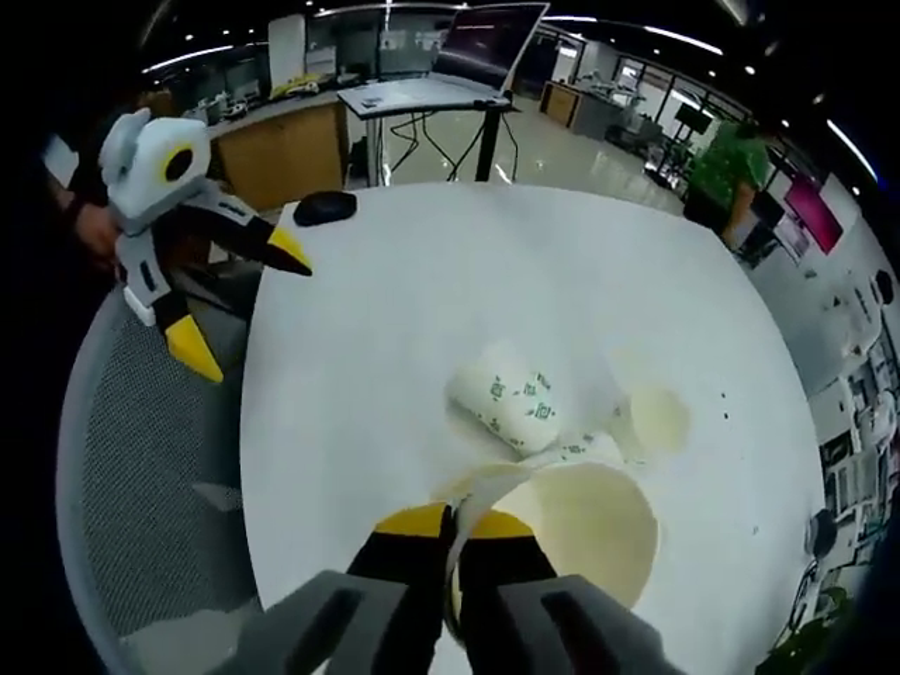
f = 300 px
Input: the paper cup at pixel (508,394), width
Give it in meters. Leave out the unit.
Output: 0.058
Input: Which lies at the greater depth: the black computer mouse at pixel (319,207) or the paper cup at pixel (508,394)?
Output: black computer mouse
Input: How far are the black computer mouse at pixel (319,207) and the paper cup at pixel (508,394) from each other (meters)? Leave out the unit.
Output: 0.368
